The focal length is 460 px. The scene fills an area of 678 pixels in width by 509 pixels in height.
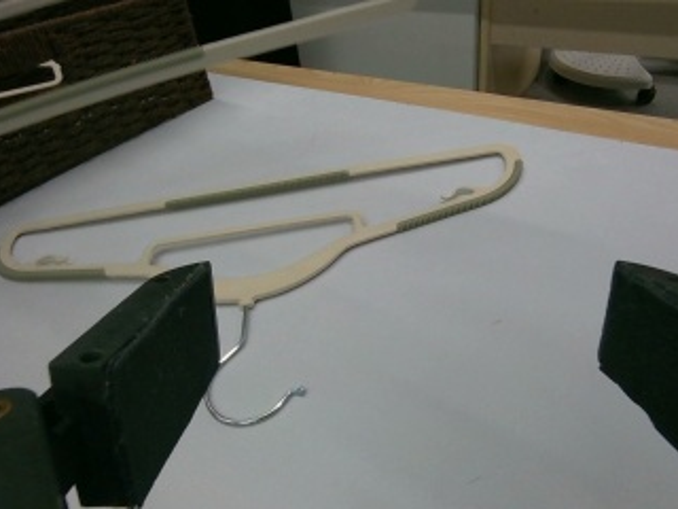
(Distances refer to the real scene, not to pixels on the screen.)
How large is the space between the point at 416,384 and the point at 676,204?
0.22 m

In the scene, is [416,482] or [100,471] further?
[416,482]

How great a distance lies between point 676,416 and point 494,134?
352 mm

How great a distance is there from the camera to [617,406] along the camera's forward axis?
0.641 feet

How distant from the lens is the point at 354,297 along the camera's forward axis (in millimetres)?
273

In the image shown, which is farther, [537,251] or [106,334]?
[537,251]

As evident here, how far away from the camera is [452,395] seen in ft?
0.70

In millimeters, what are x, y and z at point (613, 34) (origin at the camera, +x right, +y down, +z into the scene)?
(743, -594, 1191)

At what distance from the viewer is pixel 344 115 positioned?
464 millimetres

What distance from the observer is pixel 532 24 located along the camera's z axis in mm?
1303

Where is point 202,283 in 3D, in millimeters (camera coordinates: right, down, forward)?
(-26, 5, 90)

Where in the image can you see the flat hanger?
(270, 213)

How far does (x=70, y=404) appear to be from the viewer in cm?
6.3

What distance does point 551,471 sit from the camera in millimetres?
181

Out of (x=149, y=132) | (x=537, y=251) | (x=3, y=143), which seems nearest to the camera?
(x=537, y=251)

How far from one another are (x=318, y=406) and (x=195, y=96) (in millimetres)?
430

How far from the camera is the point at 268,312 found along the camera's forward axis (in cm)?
27.5

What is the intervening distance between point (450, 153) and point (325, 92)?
0.21 meters
